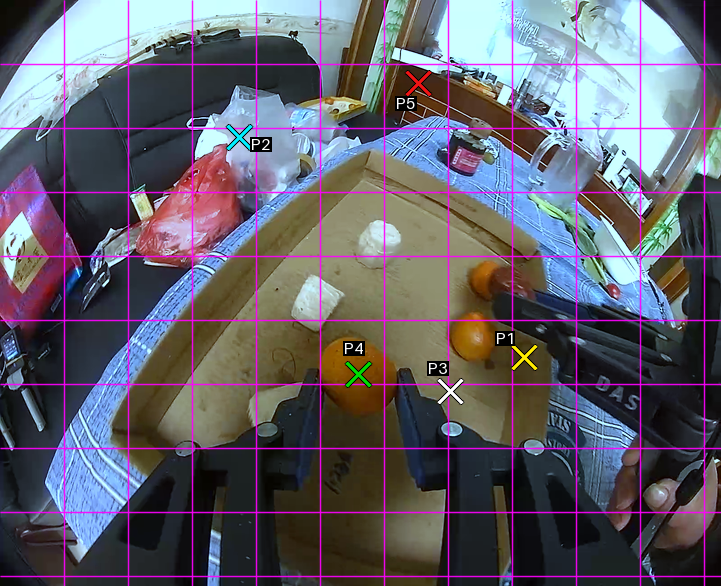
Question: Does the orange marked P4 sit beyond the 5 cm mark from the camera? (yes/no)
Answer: Yes

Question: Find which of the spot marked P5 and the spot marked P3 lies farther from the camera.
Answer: The spot marked P5

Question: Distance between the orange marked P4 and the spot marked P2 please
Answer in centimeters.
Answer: 63.3 cm

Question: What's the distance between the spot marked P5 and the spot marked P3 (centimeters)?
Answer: 118.8 cm

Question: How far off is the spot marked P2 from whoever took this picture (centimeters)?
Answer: 50.7 cm

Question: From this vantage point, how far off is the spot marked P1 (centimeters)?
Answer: 18.6 cm

